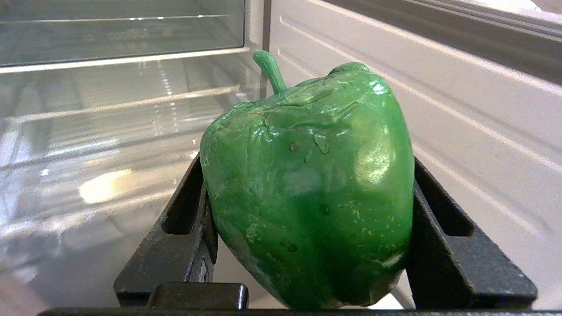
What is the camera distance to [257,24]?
1.654 ft

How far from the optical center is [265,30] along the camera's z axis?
0.486 m

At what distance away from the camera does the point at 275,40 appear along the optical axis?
18.19 inches

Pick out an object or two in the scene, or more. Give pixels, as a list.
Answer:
- glossy green pepper (311,198)
- drawer (88,175)

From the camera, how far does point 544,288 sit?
220 millimetres

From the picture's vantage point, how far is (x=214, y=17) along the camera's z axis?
559mm

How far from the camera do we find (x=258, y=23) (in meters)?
0.500

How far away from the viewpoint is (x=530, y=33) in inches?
7.30

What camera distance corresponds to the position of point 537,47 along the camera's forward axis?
0.608ft
